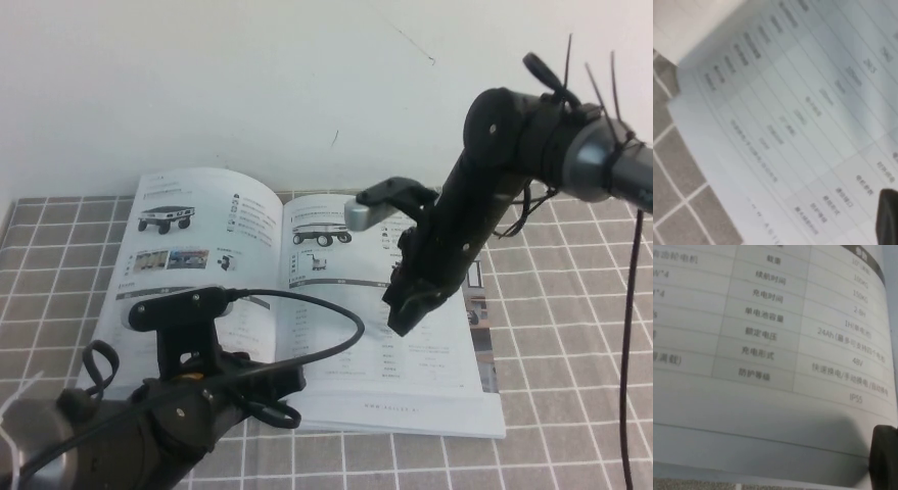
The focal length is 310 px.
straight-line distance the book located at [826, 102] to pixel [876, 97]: 2.5 centimetres
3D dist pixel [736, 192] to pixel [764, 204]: 2.0 centimetres
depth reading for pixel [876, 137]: 15.5 centimetres
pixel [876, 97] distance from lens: 15.3 centimetres
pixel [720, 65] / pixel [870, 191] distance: 11.0 centimetres
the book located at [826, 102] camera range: 16.2 centimetres
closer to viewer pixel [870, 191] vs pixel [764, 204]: Pixel [870, 191]
